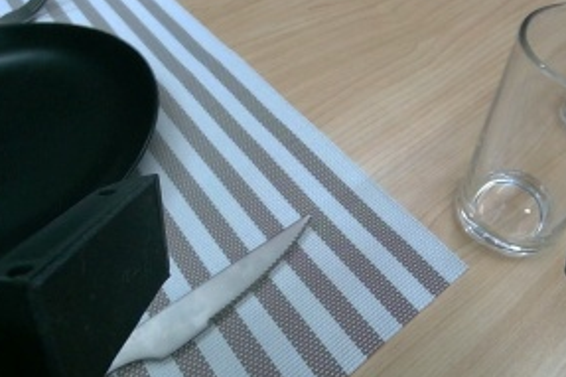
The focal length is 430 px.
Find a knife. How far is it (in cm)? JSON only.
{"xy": [172, 328], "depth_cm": 19.6}
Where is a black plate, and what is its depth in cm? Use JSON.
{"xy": [36, 95], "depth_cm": 28.6}
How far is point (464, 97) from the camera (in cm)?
30.2
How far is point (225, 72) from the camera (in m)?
0.318
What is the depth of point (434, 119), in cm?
28.9
